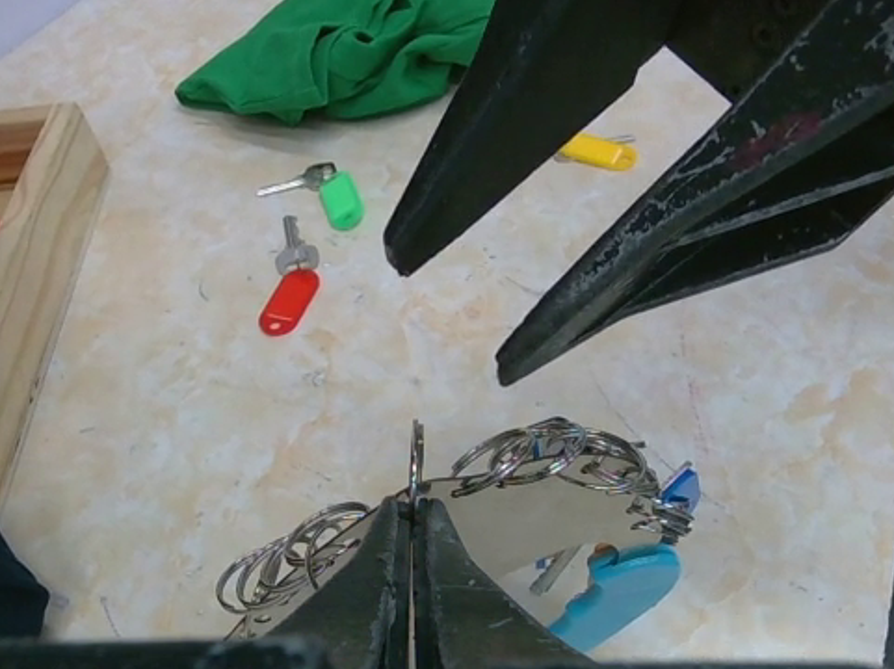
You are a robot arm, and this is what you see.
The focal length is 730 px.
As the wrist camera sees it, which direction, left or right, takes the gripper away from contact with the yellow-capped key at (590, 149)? left
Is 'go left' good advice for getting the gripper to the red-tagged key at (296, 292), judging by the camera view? yes
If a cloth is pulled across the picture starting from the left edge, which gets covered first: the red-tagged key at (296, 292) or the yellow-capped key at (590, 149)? the red-tagged key
